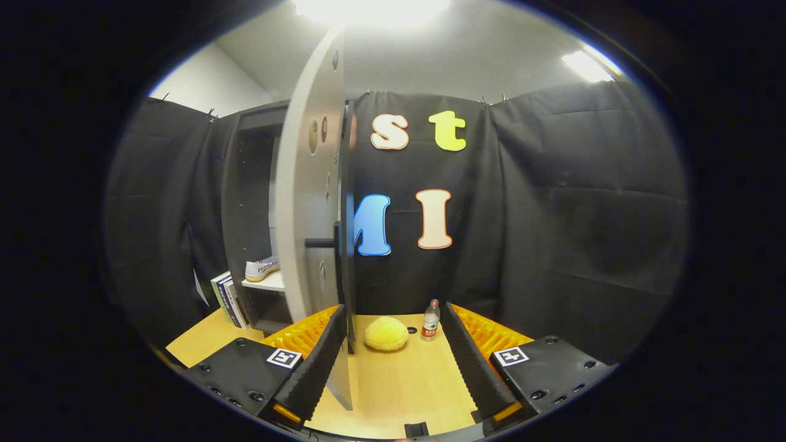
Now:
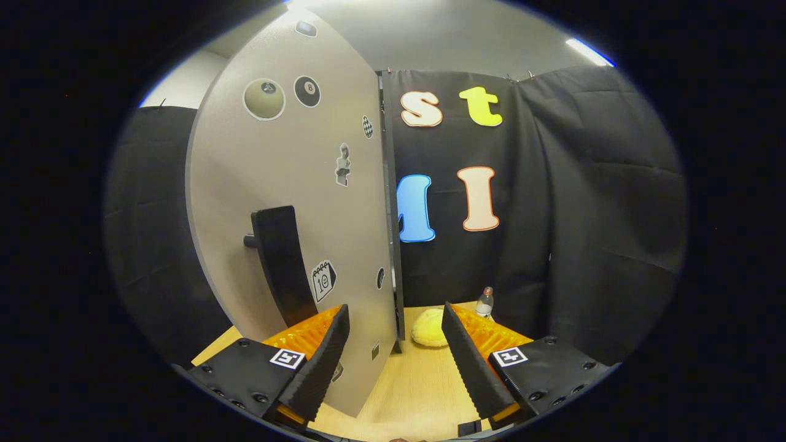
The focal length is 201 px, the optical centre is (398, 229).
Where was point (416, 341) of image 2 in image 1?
[367, 344]
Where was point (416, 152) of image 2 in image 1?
[379, 173]
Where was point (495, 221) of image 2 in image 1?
[448, 240]
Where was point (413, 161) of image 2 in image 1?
[375, 181]
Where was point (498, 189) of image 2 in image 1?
[454, 211]
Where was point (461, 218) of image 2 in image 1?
[416, 236]
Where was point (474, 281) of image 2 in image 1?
[426, 294]
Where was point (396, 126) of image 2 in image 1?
[363, 148]
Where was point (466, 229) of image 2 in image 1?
[421, 246]
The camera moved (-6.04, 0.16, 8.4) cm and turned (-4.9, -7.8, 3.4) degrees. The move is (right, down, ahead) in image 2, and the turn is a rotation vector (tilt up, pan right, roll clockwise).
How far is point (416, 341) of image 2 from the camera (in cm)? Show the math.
Same point in image 1: (367, 344)
Lens distortion: too large to triangulate
Depth by eye ≈ 59.8 cm
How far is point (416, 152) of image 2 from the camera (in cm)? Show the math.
Same point in image 1: (379, 173)
Lens distortion: too large to triangulate
Depth by eye ≈ 80.2 cm
